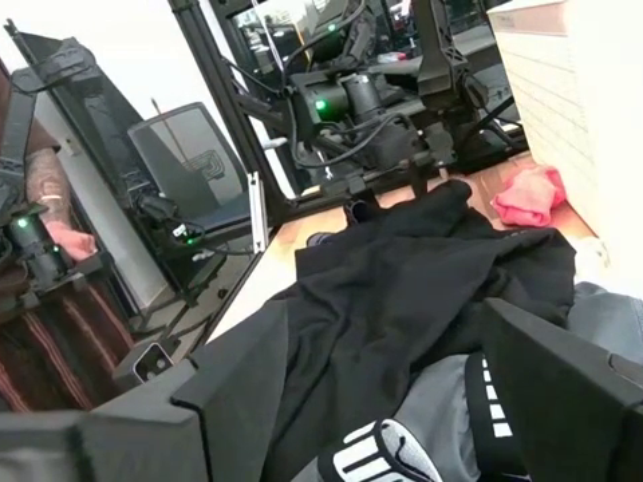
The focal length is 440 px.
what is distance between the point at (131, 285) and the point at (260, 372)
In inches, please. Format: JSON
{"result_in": 101.2}
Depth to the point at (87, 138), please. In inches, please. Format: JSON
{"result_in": 88.4}
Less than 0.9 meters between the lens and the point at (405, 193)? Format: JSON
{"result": true}
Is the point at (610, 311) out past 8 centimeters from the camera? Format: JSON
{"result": true}
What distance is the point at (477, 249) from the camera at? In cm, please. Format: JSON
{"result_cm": 30.7}
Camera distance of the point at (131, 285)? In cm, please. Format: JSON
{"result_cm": 242.8}
